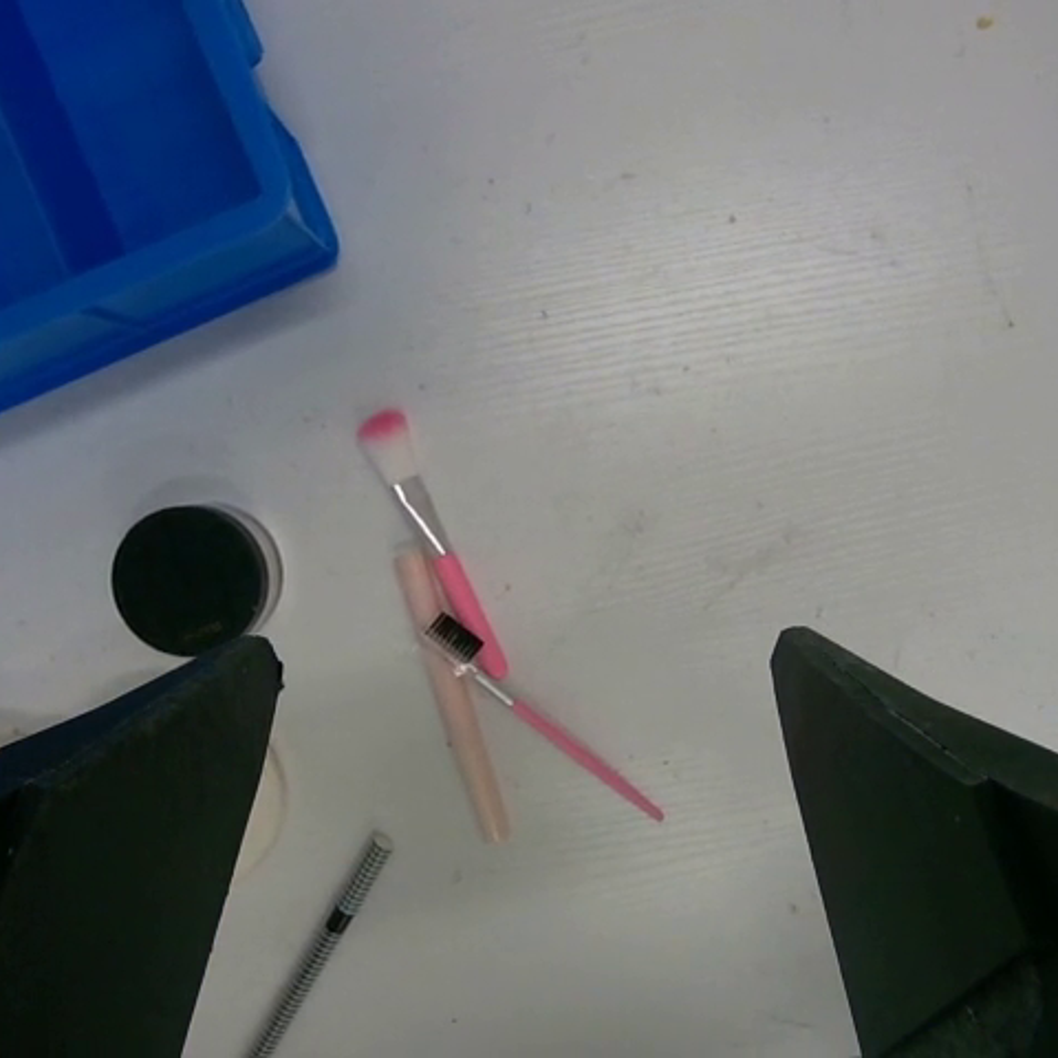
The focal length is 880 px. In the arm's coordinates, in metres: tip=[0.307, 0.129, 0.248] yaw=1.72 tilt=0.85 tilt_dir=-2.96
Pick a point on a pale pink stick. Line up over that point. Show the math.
Pale pink stick: at (413, 574)
Going straight down, the gripper lands at: (561, 565)
Error right in the image ≈ -0.062 m
Error up in the image ≈ -0.003 m
Image right, in the arm's axes = (cos(yaw), sin(yaw)) = (cos(1.72), sin(1.72)) = (-0.149, 0.989)
Image up, in the arm's axes = (-sin(yaw), cos(yaw)) = (-0.989, -0.149)
Move = error right × image right + error up × image up = -0.062 × (-0.149, 0.989) + (-0.003) × (-0.989, -0.149) = (0.012, -0.061) m
New position = tip + move = (0.307, 0.129) + (0.012, -0.061) = (0.319, 0.068) m
Distance to move = √(0.012² + (-0.061)²) = 0.062 m
Lined up already (within 0.02 m)? 0.062 ≥ 0.02, so no
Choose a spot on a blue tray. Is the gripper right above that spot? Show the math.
Blue tray: at (76, 181)
Going straight down, the gripper lands at: (561, 565)
Error right in the image ≈ -0.190 m
Error up in the image ≈ 0.156 m
Image right, in the arm's axes = (cos(yaw), sin(yaw)) = (cos(1.72), sin(1.72)) = (-0.149, 0.989)
Image up, in the arm's axes = (-sin(yaw), cos(yaw)) = (-0.989, -0.149)
Move = error right × image right + error up × image up = -0.190 × (-0.149, 0.989) + 0.156 × (-0.989, -0.149) = (-0.126, -0.211) m
New position = tip + move = (0.307, 0.129) + (-0.126, -0.211) = (0.181, -0.082) m
Distance to move = √((-0.126)² + (-0.211)²) = 0.246 m
Lined up (within 0.02 m)? 0.246 ≥ 0.02, so no
